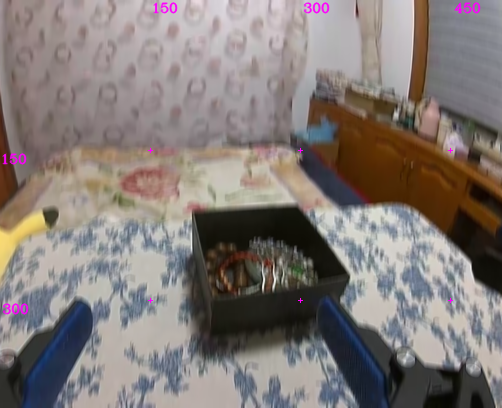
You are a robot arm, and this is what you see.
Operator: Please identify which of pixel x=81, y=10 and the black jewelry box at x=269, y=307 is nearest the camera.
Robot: the black jewelry box at x=269, y=307
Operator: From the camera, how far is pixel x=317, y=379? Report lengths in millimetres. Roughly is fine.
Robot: about 201 mm
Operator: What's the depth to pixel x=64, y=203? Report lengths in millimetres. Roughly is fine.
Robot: about 833 mm
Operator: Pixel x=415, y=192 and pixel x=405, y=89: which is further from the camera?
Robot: pixel x=405, y=89
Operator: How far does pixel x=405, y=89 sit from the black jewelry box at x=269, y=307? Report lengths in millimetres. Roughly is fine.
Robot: about 2146 mm
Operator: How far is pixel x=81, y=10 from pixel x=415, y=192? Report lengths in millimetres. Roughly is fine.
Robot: about 2408 mm
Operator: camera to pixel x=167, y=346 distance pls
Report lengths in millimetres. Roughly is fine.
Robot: about 213 mm
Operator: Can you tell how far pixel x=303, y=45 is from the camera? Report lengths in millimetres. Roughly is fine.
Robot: about 1997 mm
